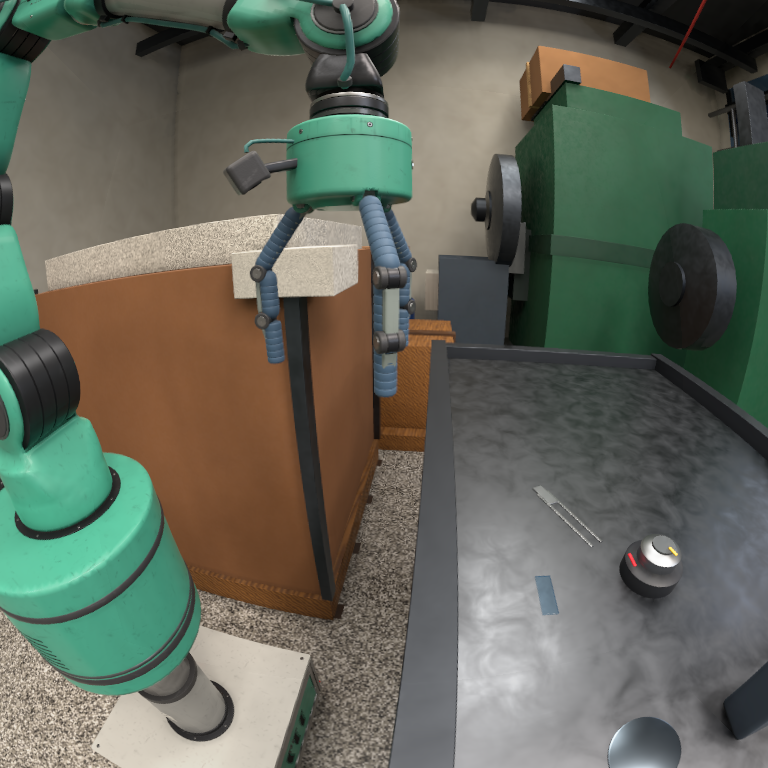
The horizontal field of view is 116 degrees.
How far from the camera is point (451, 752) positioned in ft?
0.751

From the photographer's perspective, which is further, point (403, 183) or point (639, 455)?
point (639, 455)

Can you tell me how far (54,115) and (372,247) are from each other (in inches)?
171.43

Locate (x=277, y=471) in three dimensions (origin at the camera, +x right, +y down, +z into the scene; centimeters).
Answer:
(-31.1, 25.6, 106.4)

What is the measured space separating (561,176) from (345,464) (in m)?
2.387

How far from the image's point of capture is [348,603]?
1.377m

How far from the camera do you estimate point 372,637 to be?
4.007 feet

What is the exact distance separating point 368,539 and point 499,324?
222.2 cm

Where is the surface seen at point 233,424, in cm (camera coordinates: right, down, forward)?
(-42.9, 11.6, 102.6)

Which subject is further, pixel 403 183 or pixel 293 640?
pixel 293 640

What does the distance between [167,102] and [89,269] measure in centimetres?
463.1

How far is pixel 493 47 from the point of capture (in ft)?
10.093

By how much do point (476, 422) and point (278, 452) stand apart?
21.81 inches

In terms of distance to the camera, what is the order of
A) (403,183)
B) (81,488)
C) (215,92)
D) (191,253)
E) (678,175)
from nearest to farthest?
(403,183) → (81,488) → (191,253) → (678,175) → (215,92)

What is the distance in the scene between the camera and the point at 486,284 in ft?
10.150

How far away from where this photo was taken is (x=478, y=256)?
12.576 feet

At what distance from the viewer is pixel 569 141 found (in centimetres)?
210.8

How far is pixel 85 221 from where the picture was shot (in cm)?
281.9

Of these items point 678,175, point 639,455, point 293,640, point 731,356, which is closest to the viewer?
point 639,455

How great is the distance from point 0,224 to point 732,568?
126.5 cm

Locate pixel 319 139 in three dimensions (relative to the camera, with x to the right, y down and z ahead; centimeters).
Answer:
(-4.4, -16.7, 22.1)

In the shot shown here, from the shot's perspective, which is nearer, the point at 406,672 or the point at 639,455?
the point at 406,672

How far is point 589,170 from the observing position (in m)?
2.162
